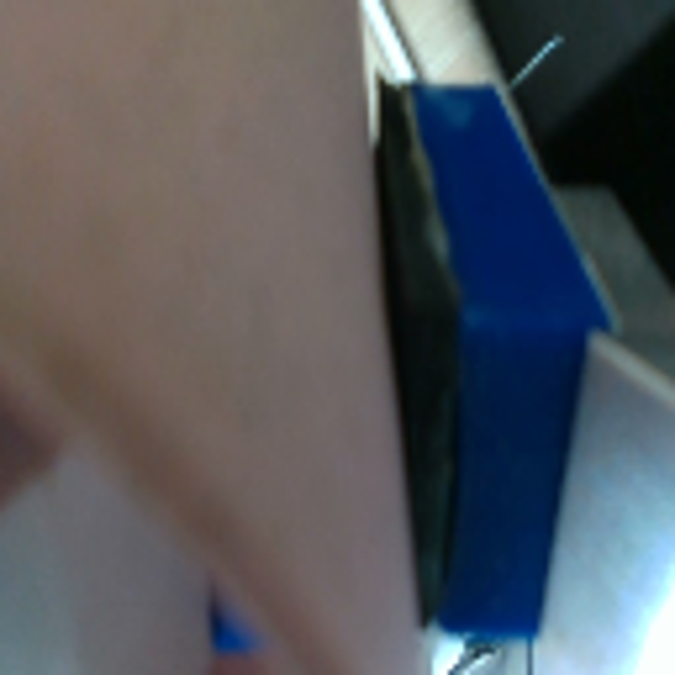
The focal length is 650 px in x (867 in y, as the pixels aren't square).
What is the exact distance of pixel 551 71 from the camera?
14.12 inches

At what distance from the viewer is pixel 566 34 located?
1.159 feet

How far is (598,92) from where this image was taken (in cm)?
36.0
